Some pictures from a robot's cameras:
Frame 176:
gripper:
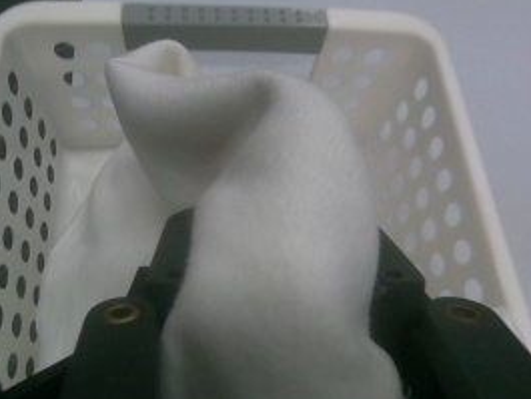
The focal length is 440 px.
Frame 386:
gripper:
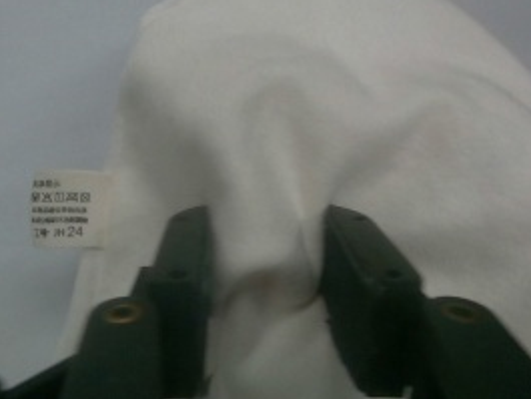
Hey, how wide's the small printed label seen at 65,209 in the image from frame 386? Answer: Side to side, the width of the small printed label seen at 65,209 in the image from frame 386 is about 22 mm.
